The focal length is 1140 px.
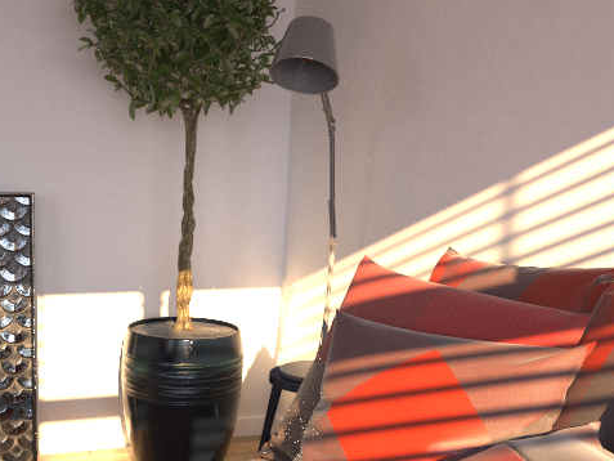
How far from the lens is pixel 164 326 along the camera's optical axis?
418 centimetres

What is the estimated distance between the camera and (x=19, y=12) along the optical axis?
4097mm

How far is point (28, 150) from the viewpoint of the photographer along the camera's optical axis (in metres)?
4.17

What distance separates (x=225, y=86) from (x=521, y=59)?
1054 millimetres

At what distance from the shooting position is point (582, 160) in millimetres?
3009

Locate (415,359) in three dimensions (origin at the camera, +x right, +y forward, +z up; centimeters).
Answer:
(23, 245, -28)

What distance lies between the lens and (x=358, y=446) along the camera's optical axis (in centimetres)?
233

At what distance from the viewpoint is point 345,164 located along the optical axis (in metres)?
4.19

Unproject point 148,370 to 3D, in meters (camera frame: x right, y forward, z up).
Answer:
(-0.55, 3.95, -0.49)

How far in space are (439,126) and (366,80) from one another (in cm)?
52

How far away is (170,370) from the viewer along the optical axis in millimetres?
3928

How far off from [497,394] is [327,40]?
3.93 feet

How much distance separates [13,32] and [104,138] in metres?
0.51

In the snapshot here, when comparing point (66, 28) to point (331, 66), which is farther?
point (66, 28)

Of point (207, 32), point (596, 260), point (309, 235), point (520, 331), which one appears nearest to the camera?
point (520, 331)

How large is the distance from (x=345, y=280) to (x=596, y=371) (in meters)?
1.89

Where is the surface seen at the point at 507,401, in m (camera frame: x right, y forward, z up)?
(0.41, 2.31, -0.35)

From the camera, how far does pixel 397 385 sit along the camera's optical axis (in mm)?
2408

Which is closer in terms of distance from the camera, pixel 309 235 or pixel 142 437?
pixel 142 437

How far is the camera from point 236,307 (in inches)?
182

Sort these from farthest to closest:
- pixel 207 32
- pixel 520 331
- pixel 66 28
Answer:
1. pixel 66 28
2. pixel 207 32
3. pixel 520 331

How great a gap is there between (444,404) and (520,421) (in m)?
0.16

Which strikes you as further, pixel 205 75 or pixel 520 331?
pixel 205 75
